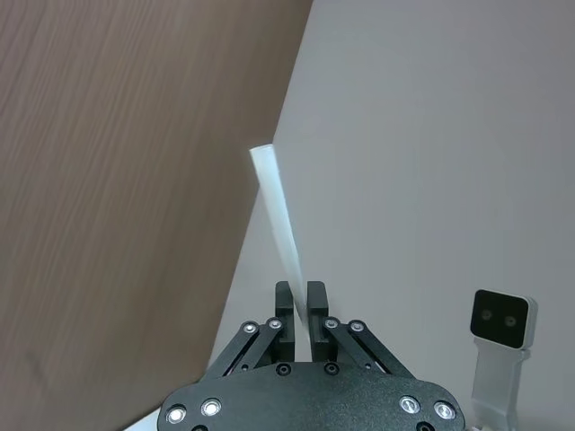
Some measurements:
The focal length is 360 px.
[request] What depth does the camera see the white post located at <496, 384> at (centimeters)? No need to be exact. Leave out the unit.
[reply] 29
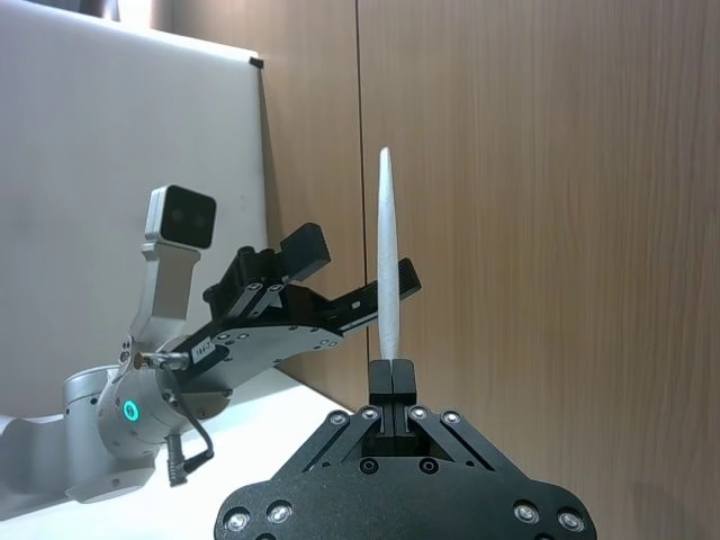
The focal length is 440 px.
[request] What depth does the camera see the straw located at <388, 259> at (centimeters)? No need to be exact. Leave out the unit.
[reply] 17
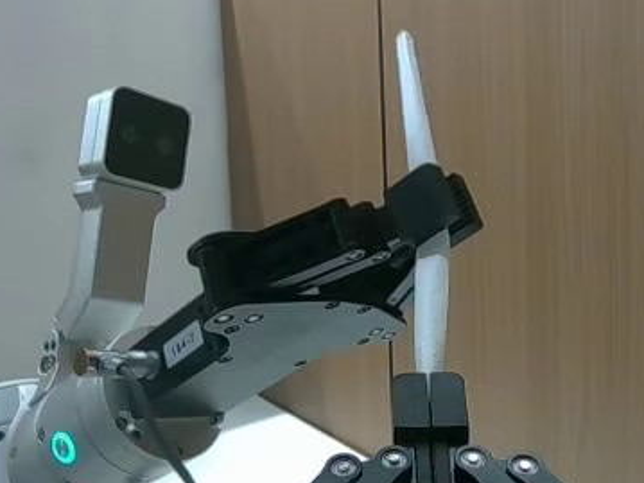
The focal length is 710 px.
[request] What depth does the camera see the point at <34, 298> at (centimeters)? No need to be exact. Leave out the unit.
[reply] 86
